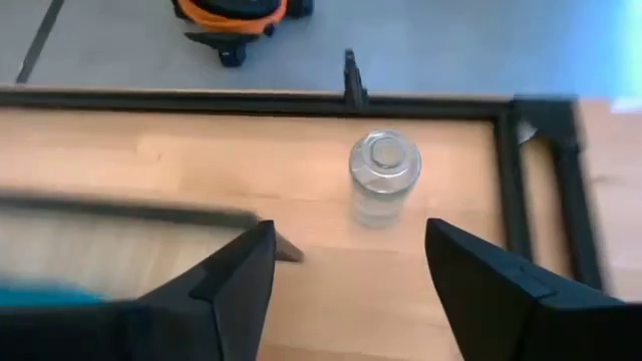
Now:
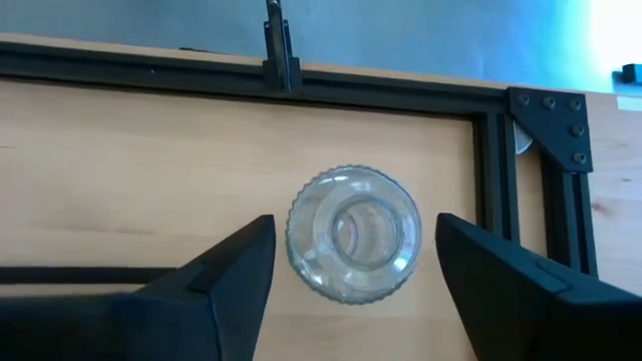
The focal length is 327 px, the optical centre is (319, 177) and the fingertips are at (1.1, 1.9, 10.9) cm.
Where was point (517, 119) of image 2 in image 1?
[522, 118]
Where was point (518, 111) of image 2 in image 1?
[522, 111]
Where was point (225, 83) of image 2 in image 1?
[320, 108]
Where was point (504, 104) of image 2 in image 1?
[512, 108]
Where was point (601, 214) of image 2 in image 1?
[603, 183]
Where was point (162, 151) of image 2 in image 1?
[281, 149]
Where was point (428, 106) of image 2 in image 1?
[457, 113]
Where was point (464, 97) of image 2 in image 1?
[483, 105]
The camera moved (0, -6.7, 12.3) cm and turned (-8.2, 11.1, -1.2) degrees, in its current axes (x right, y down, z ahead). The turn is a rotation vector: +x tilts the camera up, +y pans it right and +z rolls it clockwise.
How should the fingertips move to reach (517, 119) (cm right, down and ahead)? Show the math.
In image 1: (522, 118)
Lens distortion: small
Corrected for the turn = (522, 118) rotated by (8.2, -11.1, 1.2) degrees = (449, 79)
Shift in x = 449 - 517 = -68 px
Pixels from centre = 449 - 319 = 130 px
Depth = (focal length * move right - pixels from centre * move ahead) / shift = (327 * 0 - 130 * 12.3) / (-68) = (0 - 1599) / (-68) = -1599 / (-68) = 23.5 cm
Right of the camera = (x - centre x) * depth / focal length = (517 - 319) * 23.5 / 327 = 14.2 cm
Down from the camera = (y - centre y) * depth / focal length = (119 - 177) * 23.5 / 327 = -4.2 cm
From the fingertips = (right, down, depth) - fingertips = (14.2, -4.2, 23.5) - (1.1, 1.9, 10.9) = (13.1, -6.1, 12.6) cm
Would closing now pinch that exact spot? no
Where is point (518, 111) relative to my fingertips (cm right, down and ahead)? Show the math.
In image 1: (522, 111)
Lens distortion: small
Corrected for the turn = (522, 111) rotated by (8.2, -11.1, 1.2) degrees = (450, 73)
Shift in x = 450 - 518 = -68 px
Pixels from centre = 450 - 319 = 131 px
Depth = (focal length * move right - pixels from centre * move ahead) / shift = (327 * 0 - 131 * 12.3) / (-68) = (0 - 1611.3) / (-68) = -1611.3 / (-68) = 23.7 cm
Right of the camera = (x - centre x) * depth / focal length = (518 - 319) * 23.7 / 327 = 14.4 cm
Down from the camera = (y - centre y) * depth / focal length = (111 - 177) * 23.7 / 327 = -4.8 cm
From the fingertips = (right, down, depth) - fingertips = (14.4, -4.8, 23.7) - (1.1, 1.9, 10.9) = (13.3, -6.7, 12.8) cm
Would closing now pinch that exact spot? no
